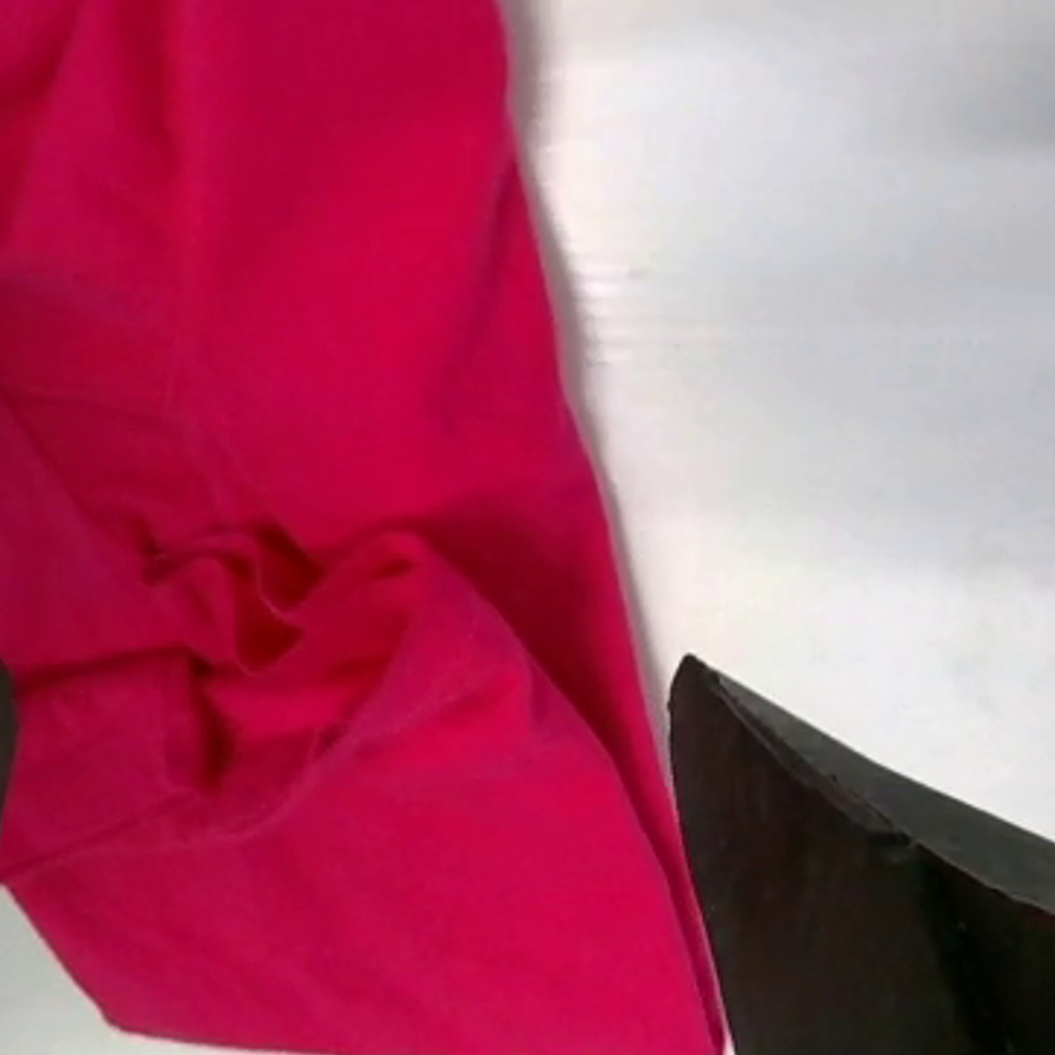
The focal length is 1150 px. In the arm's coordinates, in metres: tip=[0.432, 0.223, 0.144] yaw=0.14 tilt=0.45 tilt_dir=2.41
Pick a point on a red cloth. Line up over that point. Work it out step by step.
Red cloth: at (91, 190)
Spot straight below the gripper: (522, 366)
Error right in the image ≈ -0.094 m
Error up in the image ≈ 0.033 m
Image right, in the arm's axes = (cos(yaw), sin(yaw)) = (cos(0.14), sin(0.14)) = (0.990, 0.140)
Image up, in the arm's axes = (-sin(yaw), cos(yaw)) = (-0.140, 0.990)
Move = error right × image right + error up × image up = -0.094 × (0.990, 0.140) + 0.033 × (-0.140, 0.990) = (-0.098, 0.020) m
New position = tip + move = (0.432, 0.223) + (-0.098, 0.020) = (0.334, 0.243) m
Distance to move = √((-0.098)² + 0.020²) = 0.100 m
Lined up before moving (within 0.02 m)? 0.100 ≥ 0.02, so no
